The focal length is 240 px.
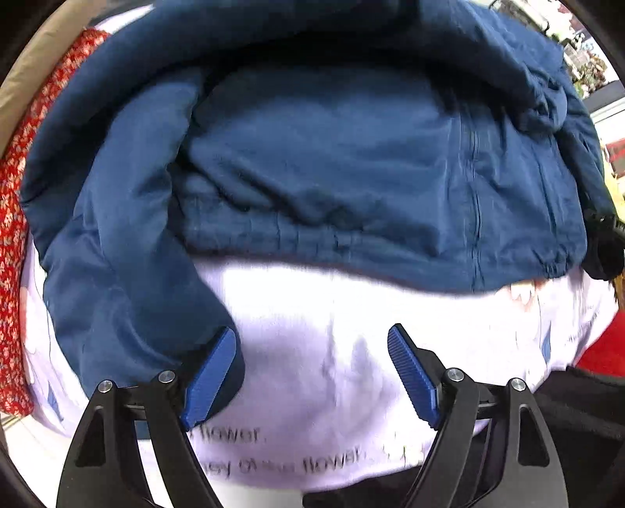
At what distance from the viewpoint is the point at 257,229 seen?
0.13m

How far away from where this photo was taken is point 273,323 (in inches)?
5.56

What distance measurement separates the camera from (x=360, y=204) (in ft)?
0.44

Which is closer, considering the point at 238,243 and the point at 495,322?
the point at 238,243

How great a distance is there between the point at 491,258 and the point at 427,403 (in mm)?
150

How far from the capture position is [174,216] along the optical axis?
122 mm

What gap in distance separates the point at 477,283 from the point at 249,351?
17.2 cm

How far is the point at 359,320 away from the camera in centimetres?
14.8

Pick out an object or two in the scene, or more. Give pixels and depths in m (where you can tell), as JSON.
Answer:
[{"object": "red floral cloth", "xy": [15, 234]}, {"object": "jacket sleeve", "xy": [129, 297]}, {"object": "pale printed sheet", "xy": [313, 324], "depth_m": 0.144}, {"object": "blue jacket", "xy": [351, 164], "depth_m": 0.135}]

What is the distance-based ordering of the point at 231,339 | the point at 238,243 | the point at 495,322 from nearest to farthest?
the point at 231,339, the point at 238,243, the point at 495,322

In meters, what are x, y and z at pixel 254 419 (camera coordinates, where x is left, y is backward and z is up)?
(0.040, -0.136, -0.106)

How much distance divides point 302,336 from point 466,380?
9.9 centimetres

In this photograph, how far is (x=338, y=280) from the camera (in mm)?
147

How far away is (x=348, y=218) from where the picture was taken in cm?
13.7

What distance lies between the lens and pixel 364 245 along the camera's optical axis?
13.9 cm

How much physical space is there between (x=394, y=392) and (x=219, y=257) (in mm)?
152

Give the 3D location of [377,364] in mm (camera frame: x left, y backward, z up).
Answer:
(-44, -148, -68)

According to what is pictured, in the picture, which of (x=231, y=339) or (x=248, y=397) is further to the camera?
(x=248, y=397)
